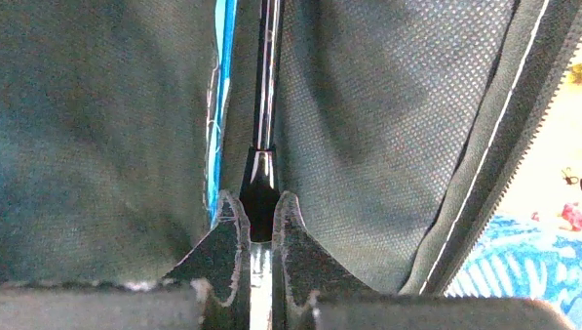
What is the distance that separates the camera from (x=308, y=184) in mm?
164

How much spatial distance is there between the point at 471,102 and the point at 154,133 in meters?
0.11

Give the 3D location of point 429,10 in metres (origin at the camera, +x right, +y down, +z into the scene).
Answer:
(0.039, -0.044, 0.120)

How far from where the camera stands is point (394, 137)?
14.4 cm

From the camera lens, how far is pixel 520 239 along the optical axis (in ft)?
0.86

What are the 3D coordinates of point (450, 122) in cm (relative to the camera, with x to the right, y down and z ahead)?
(4.9, -1.3, 13.3)

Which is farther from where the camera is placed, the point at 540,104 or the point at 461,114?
the point at 461,114

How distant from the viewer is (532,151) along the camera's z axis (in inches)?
9.85

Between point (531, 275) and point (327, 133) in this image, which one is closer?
point (327, 133)

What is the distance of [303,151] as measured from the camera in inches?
6.35

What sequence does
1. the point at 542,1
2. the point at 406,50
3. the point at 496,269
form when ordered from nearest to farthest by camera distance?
the point at 542,1 < the point at 406,50 < the point at 496,269

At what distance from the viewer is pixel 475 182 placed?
0.13 metres

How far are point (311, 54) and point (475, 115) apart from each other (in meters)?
0.06

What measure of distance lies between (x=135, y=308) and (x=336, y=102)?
12.8 centimetres

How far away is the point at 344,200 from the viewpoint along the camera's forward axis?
163 millimetres

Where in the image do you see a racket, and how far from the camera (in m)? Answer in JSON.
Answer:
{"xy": [268, 57], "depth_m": 0.121}

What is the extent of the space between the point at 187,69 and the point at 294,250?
9.5 cm

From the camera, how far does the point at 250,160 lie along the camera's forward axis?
0.13 metres
